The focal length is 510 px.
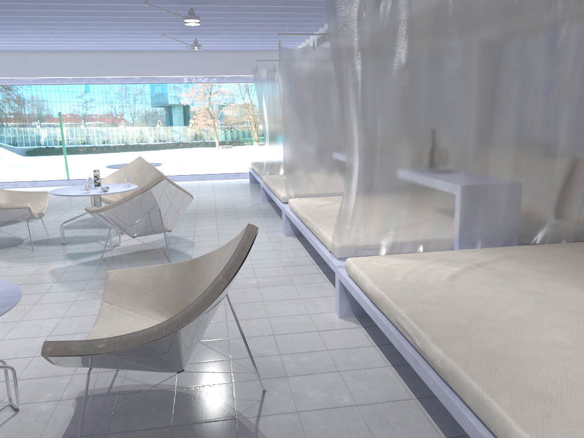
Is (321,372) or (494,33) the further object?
(494,33)

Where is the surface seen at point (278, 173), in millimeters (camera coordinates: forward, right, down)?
(7308, -202, -655)

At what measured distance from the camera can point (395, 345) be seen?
6.82 feet

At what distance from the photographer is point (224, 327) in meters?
2.94

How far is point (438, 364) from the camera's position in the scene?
169 centimetres

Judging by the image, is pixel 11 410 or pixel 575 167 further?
pixel 575 167

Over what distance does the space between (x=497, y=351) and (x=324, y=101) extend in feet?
12.3

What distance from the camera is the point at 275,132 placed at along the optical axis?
7.22 metres

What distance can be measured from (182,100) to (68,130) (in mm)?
2546

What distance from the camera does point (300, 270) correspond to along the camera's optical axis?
399 centimetres

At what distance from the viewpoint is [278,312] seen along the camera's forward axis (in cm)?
313

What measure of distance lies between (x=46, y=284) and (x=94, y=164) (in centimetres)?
807

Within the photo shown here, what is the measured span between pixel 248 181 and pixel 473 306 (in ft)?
25.9

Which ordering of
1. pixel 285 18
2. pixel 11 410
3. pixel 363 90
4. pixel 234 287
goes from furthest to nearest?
pixel 285 18 → pixel 234 287 → pixel 363 90 → pixel 11 410

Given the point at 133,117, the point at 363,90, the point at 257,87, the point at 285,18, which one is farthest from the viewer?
the point at 133,117

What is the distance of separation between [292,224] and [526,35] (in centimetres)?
283

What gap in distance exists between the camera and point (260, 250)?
4619 millimetres

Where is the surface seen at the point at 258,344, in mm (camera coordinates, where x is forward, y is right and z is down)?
(2695, -178, 670)

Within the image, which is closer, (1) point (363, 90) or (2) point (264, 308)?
(1) point (363, 90)

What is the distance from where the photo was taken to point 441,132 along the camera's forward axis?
9.75 ft

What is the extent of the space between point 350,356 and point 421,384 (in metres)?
0.40

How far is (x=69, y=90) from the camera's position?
35.7 ft

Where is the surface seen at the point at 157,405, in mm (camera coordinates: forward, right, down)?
(2143, -569, 789)
